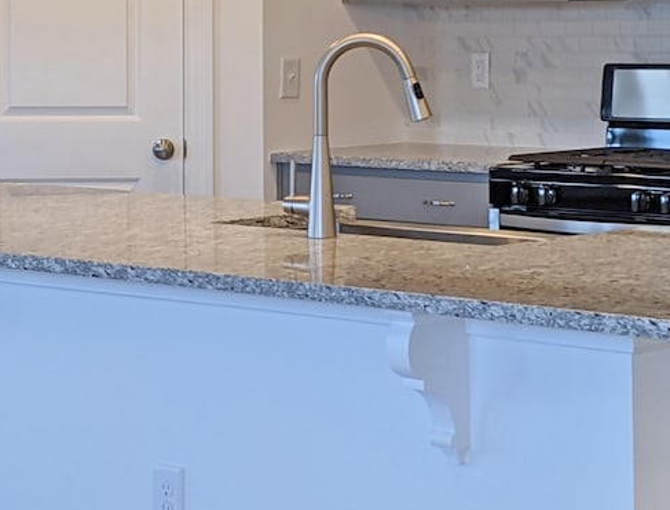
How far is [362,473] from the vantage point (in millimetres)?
2962

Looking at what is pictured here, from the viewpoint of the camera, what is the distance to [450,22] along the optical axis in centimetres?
578

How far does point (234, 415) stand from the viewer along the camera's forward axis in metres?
3.14

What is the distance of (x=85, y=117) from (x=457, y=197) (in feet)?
3.77

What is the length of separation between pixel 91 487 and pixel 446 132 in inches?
106

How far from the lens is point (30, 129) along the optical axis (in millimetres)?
5317

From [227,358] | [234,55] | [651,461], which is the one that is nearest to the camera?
[651,461]

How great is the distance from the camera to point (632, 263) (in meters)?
2.80

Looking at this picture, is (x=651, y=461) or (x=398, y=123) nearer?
(x=651, y=461)

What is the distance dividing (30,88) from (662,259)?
2890 mm

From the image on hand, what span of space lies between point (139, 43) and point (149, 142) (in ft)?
0.97

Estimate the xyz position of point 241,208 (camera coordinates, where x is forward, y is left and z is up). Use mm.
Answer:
(3705, 194, 97)

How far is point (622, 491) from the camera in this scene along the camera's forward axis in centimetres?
263

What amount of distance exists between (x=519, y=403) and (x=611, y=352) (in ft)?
0.63

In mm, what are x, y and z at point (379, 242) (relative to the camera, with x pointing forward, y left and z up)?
(3105, -77, 22)

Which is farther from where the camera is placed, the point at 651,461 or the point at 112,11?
the point at 112,11

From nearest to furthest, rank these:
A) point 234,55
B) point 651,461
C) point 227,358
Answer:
point 651,461 < point 227,358 < point 234,55

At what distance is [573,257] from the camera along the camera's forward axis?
286 cm

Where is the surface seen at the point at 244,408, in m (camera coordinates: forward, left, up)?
(3.13, 0.16, -0.27)

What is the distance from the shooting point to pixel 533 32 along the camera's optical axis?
558 centimetres

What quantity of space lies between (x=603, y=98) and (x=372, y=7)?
82cm

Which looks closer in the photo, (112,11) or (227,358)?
(227,358)

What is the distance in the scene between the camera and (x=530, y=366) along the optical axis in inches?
107
